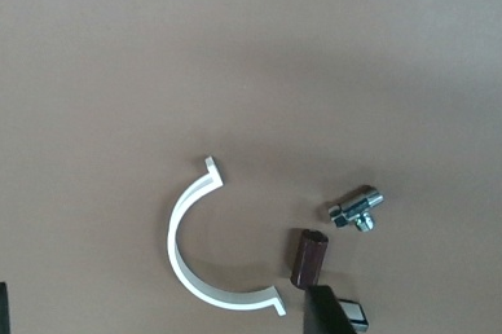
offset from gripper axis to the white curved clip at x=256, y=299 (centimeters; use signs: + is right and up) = 8.8, -17.4
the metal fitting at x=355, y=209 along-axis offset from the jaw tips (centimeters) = 37.0
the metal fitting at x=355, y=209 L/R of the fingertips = right
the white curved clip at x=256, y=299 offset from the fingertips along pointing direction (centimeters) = 39.3
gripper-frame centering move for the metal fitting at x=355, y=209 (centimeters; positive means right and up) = 19.0, -6.3
